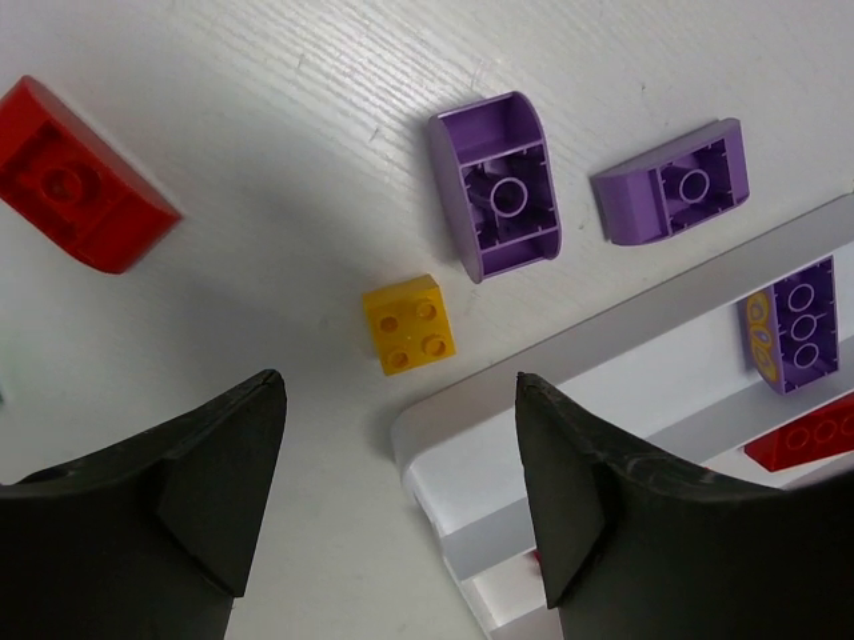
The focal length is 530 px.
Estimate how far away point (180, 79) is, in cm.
18.4
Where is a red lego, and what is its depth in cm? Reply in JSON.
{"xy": [80, 194], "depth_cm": 17.3}
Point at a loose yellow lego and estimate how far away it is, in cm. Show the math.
Pixel: (407, 324)
Edges: (397, 284), (421, 366)
Span in pixels = sqrt((421 - 397)**2 + (366 - 284)**2) = 85 px
True span ~ 3.5 cm
Depth = focal length * true span / span in pixels = 530 * 3.5 / 85 = 21.8 cm
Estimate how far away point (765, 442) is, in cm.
27.0
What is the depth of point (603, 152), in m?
0.221
